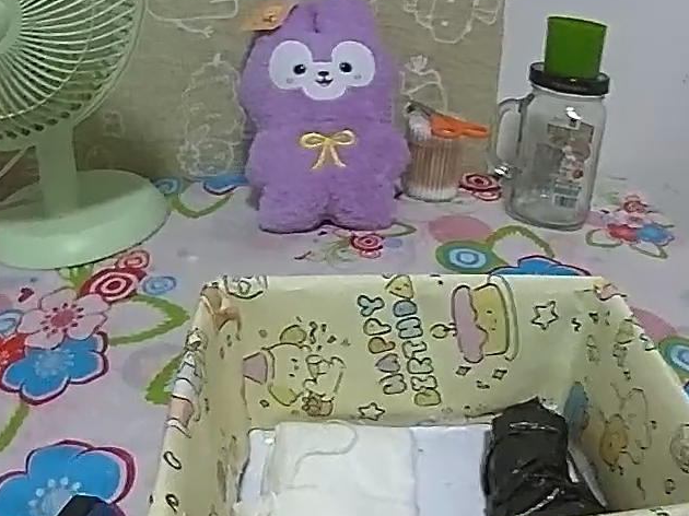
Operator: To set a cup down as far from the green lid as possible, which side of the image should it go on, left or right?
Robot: left
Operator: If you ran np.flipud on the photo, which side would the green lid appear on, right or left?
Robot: right
